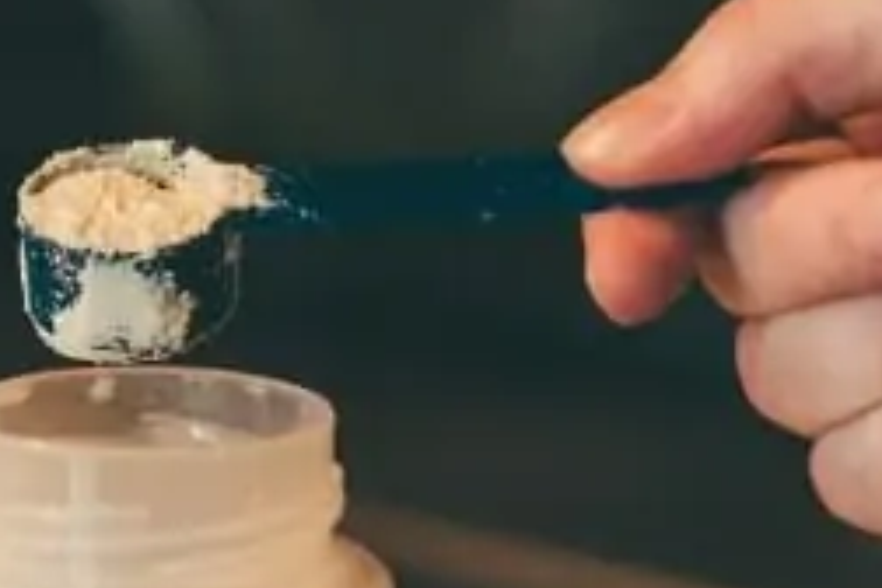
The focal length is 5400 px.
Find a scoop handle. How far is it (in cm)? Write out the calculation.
Pixel: (470, 190)
Endpoints: (267, 197), (754, 180)
Apparent size = √((754 − 267)² + (197 − 180)²) = 487 px
True size ≈ 7.7 cm
Depth = focal length × true size / apparent size = 5400 × 7.7 / 487 = 85.4 cm
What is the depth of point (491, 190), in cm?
85.8
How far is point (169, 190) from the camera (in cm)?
83.5
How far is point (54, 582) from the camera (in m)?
0.821
